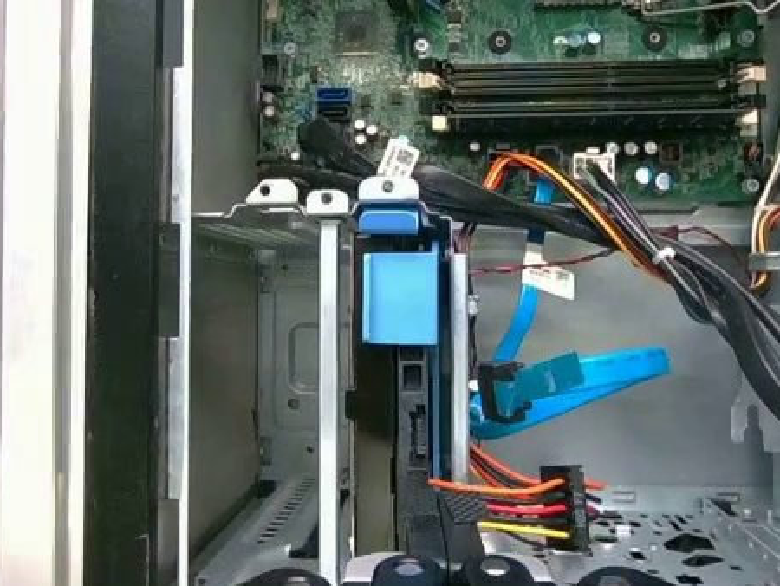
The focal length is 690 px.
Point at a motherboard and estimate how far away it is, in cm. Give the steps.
Location: (458, 2)
Endpoints: (262, 19), (758, 19)
Apparent size = 758 − 262 = 496 px
Physical size ≈ 24.2 cm
Distance from the camera = focal length × physical size / apparent size = 690 × 24.2 / 496 = 33.7 cm
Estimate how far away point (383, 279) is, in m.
0.20
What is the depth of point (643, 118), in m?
0.31
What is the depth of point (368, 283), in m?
0.20
